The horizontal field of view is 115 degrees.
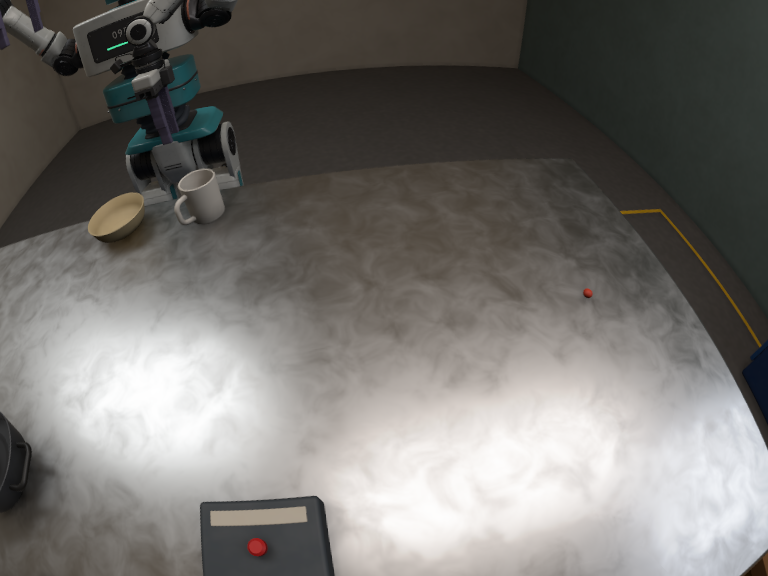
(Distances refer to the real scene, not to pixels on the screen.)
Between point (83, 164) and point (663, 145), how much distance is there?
5.170m

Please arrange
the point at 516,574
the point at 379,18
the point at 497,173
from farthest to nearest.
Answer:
the point at 379,18, the point at 497,173, the point at 516,574

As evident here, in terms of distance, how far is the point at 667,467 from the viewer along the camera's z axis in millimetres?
387

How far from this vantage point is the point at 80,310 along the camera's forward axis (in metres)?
0.575

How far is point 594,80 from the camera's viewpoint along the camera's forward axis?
284.7 centimetres

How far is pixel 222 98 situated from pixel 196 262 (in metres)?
3.740

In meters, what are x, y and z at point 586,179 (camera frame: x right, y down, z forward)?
(0.506, -0.271, 0.834)

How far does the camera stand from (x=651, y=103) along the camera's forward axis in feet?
7.390

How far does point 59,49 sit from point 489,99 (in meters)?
3.477

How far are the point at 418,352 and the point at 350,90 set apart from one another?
139.64 inches

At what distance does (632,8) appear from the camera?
204.5cm

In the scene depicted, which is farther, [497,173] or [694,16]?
[694,16]

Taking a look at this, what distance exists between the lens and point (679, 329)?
53.7 cm

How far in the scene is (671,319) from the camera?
1.810 ft

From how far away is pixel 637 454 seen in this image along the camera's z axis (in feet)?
1.334

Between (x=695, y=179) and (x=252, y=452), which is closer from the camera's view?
(x=252, y=452)

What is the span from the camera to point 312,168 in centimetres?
241.4

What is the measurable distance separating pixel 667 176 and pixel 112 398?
3358mm

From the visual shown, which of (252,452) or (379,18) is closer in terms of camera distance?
(252,452)

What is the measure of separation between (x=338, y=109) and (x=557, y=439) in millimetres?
3238

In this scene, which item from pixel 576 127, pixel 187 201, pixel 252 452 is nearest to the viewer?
pixel 252 452

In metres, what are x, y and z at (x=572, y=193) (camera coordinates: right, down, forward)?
(0.436, -0.218, 0.789)

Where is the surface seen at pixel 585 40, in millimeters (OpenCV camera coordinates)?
(1938, -2380, 2767)
